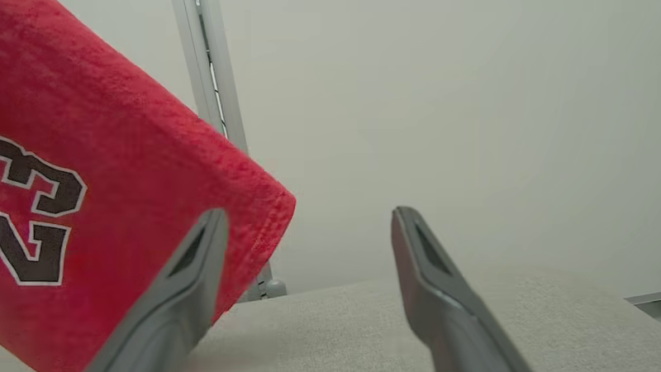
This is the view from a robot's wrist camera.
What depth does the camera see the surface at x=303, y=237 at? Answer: Approximately 30 in.
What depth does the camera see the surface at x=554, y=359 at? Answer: Approximately 13 in.
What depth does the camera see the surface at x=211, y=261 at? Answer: Approximately 3 in.
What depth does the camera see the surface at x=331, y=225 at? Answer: Approximately 30 in.
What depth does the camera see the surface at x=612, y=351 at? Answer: Approximately 13 in.
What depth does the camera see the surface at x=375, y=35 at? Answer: Approximately 27 in.
